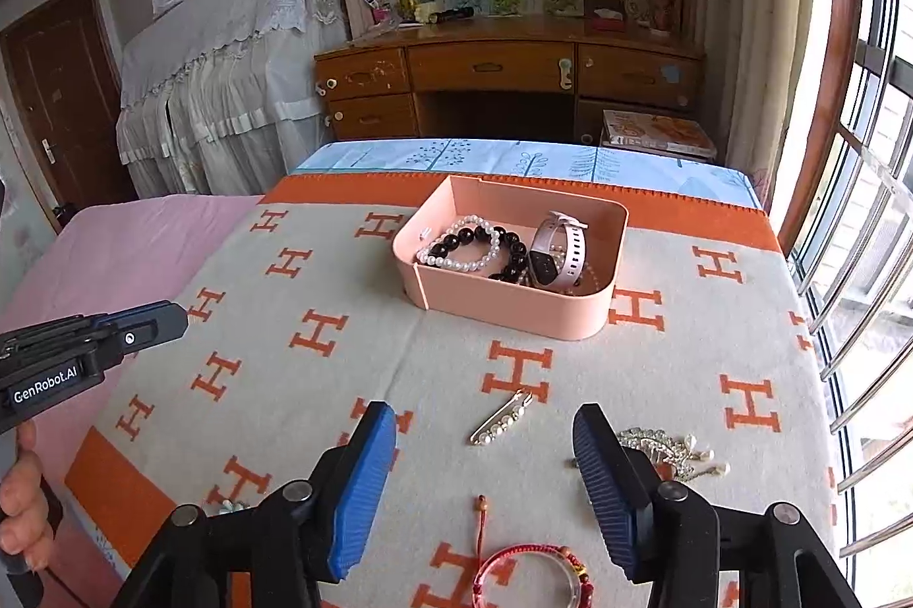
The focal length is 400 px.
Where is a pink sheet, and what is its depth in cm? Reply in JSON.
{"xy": [153, 255], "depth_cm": 63.9}
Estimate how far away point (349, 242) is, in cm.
44.0
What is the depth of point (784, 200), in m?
0.60
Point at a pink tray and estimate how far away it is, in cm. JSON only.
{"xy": [519, 207], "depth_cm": 40.2}
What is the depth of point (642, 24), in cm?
111.0
